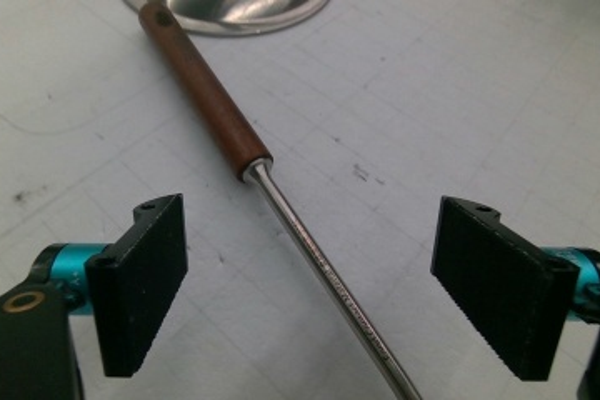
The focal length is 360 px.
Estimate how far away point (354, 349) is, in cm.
12.7
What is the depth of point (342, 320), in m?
0.132
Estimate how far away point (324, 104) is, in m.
0.187
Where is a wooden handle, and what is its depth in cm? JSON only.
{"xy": [237, 139], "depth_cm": 14.8}
